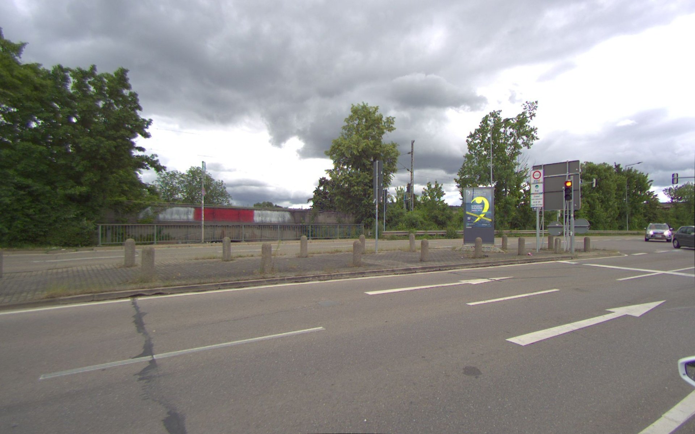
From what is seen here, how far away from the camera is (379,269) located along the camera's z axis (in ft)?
32.4

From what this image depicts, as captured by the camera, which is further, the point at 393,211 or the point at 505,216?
the point at 505,216

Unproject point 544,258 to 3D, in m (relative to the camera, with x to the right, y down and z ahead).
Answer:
(7.70, 1.47, 14.12)

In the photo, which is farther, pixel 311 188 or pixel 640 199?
pixel 640 199

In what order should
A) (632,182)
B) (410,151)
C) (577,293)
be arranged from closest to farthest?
(577,293) → (410,151) → (632,182)

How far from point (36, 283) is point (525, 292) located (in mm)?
10315

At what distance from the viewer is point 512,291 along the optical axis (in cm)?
761

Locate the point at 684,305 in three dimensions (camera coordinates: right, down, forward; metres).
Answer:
(6.08, 1.50, 6.48)

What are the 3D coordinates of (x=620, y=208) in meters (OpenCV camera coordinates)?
(43.85, -1.69, 57.83)

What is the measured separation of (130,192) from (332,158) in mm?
22835

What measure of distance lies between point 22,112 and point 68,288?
18.4m

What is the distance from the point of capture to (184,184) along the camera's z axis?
50.0 metres

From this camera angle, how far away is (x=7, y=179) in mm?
14650

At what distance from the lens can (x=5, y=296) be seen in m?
6.45

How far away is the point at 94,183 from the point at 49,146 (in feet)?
12.2

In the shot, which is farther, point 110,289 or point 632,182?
point 632,182

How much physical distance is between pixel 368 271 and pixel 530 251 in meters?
9.83

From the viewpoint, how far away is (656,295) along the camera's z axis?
7362 mm

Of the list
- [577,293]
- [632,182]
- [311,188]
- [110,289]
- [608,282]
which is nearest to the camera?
[110,289]

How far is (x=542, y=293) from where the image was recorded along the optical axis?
7.40m

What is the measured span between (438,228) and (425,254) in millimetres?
17871

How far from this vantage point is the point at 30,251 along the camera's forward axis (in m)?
14.2

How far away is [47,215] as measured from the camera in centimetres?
1574
